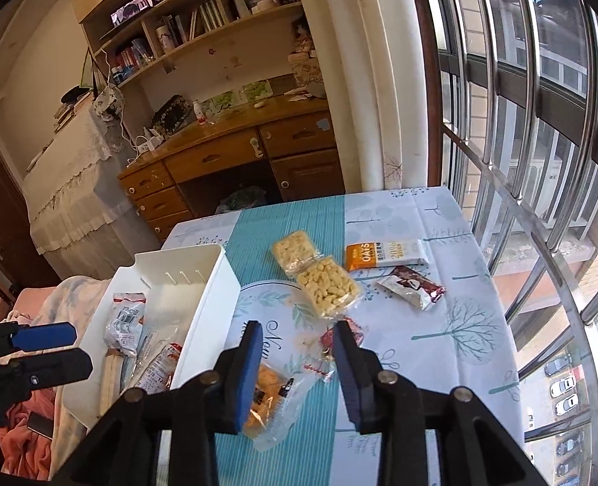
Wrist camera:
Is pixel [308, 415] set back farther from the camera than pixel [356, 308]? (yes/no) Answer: No
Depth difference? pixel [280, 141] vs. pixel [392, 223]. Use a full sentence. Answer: In this image, pixel [280, 141] is behind pixel [392, 223] by roughly 0.544 metres.
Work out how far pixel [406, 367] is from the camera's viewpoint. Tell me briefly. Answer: The picture puts pixel [406, 367] at a depth of 0.259 metres.
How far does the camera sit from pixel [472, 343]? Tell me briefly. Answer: Pixel [472, 343] lies at roughly 0.249 metres from the camera.
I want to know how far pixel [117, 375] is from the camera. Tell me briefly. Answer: Pixel [117, 375] has a depth from the camera of 0.289 metres.
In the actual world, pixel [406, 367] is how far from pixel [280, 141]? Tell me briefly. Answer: The 3D distance between pixel [406, 367] and pixel [280, 141] comes to 0.922 metres.
